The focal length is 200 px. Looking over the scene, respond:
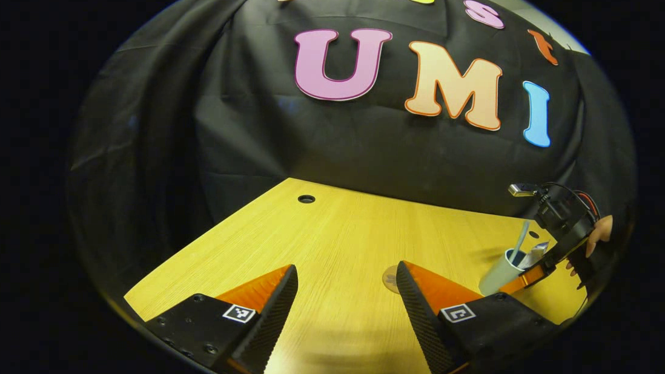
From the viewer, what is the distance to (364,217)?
53.4 cm

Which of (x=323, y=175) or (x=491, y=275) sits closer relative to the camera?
(x=491, y=275)

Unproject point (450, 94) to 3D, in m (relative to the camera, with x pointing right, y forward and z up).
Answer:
(0.362, 0.458, 0.333)

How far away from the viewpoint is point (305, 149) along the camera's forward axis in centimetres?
66.5

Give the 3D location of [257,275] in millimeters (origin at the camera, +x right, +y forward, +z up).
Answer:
(-139, 300, -181)

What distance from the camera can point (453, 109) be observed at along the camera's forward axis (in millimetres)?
479

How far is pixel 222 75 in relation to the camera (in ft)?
1.78

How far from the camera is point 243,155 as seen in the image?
2.228 feet

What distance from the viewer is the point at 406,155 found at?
0.59 metres

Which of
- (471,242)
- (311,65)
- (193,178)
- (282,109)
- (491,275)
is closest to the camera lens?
(491,275)

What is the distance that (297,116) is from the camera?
24.01 inches

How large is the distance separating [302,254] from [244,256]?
0.396 feet

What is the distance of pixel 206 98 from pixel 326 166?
0.59 metres

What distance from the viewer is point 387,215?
0.56 m

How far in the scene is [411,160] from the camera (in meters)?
0.60

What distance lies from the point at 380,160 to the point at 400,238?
0.30 meters

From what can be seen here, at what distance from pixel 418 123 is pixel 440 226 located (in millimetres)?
369

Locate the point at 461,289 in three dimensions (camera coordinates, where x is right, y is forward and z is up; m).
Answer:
(0.079, 0.086, -0.074)

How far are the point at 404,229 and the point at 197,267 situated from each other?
0.51 meters

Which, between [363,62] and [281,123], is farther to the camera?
[281,123]

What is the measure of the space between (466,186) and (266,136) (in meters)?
0.75

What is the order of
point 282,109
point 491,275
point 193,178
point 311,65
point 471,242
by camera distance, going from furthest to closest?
point 193,178
point 282,109
point 311,65
point 471,242
point 491,275
